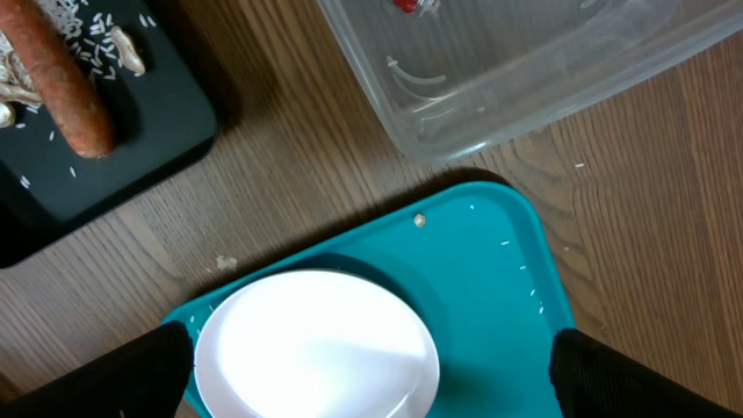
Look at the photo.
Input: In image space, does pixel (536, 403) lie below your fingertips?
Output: Yep.
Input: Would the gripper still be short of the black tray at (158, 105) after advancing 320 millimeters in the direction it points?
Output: nope
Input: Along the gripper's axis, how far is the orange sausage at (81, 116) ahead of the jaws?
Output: 15 centimeters in the pointing direction.
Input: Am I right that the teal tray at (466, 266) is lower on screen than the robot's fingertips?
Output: Nope.
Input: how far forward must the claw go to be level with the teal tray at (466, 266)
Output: Approx. 17 centimeters.
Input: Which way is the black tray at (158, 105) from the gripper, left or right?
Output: Left, no doubt.
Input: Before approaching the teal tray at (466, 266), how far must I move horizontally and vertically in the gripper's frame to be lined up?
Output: Move the gripper 7 centimeters to the right and 9 centimeters down.
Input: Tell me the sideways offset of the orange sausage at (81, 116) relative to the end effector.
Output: Should be 17 centimeters to the left.
